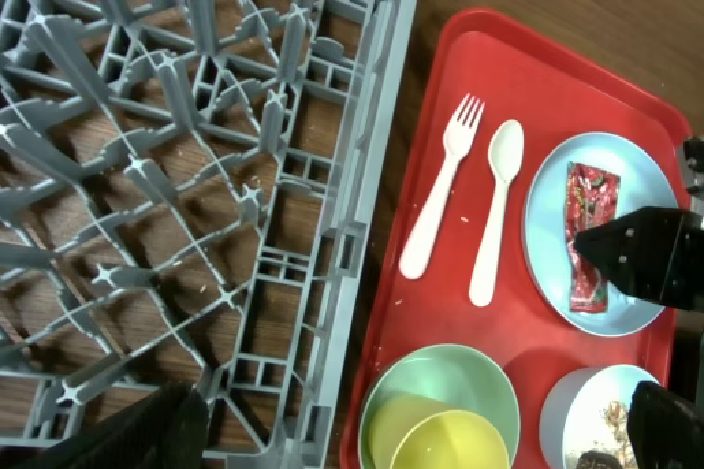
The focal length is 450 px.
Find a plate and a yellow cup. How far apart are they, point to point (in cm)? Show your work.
Plate: at (598, 149), depth: about 41.3 cm
Yellow cup: at (439, 453), depth: about 31.0 cm
Offset across the image: about 28.1 cm
Depth offset = 41.3 - 31.0 = 10.3 cm
Total distance = sqrt(offset across the image^2 + depth offset^2) = sqrt(28.1^2 + 10.3^2) = 29.9 cm
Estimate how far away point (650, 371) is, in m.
0.422
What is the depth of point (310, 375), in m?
0.251
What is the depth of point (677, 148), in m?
0.460
